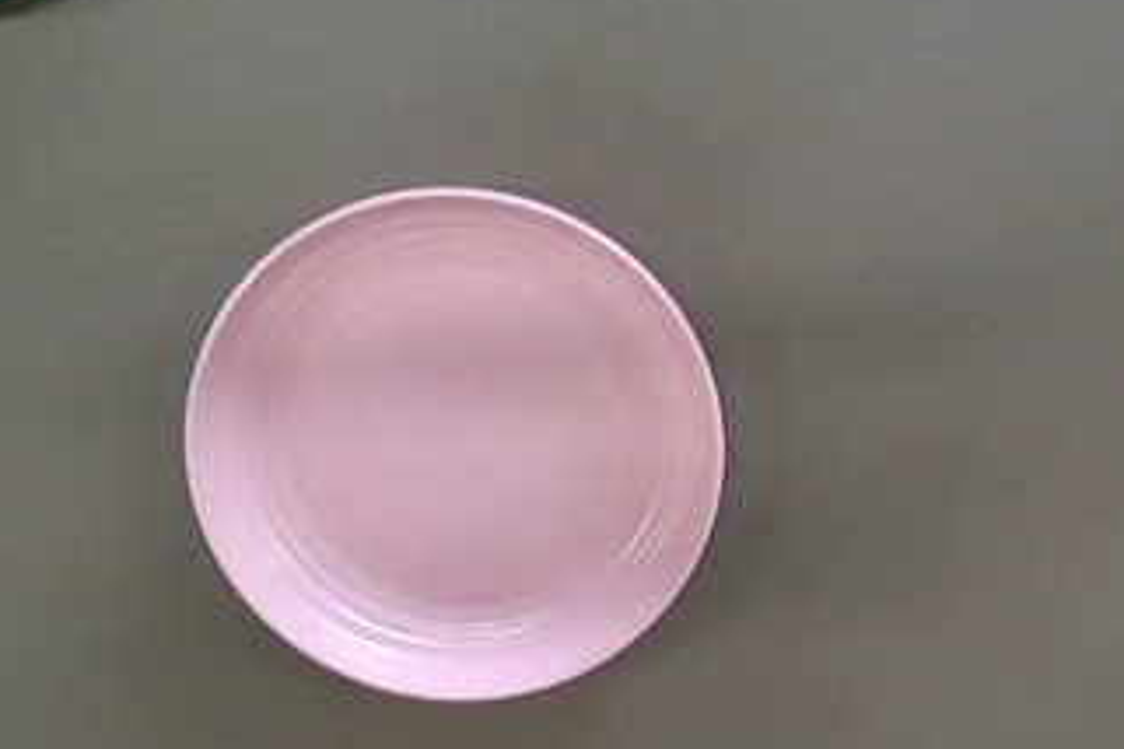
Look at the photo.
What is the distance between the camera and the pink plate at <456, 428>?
It's about 0.524 m away.
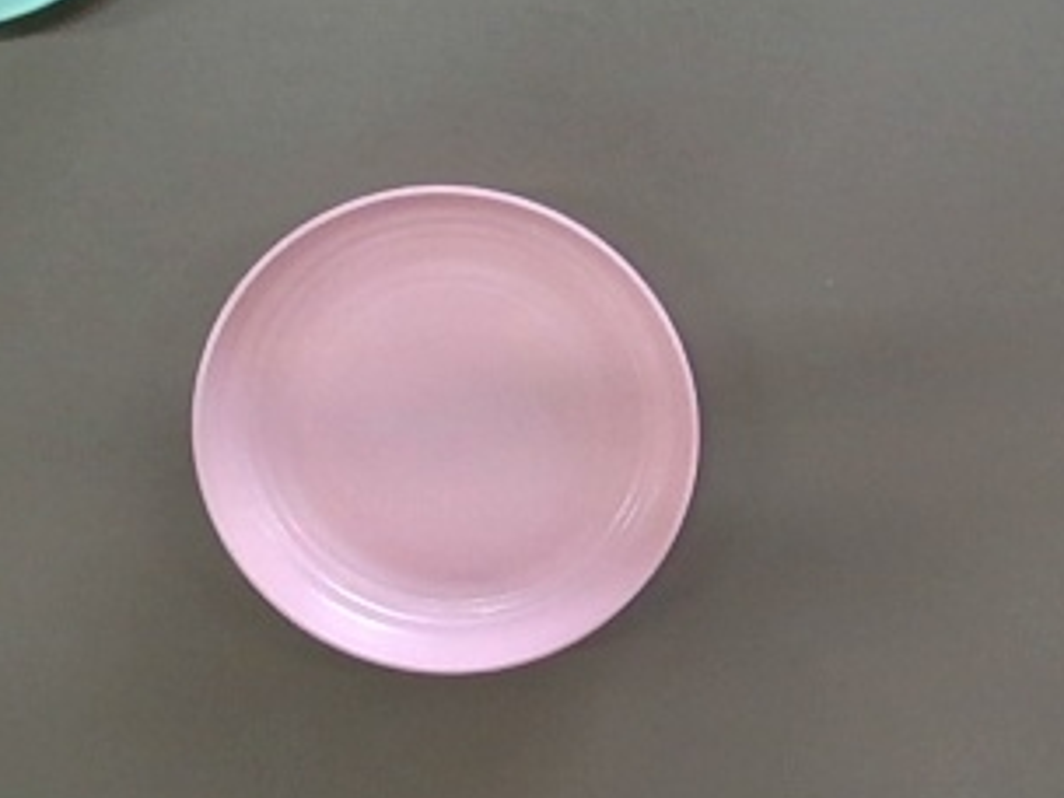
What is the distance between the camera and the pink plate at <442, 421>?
It's about 0.556 m away.
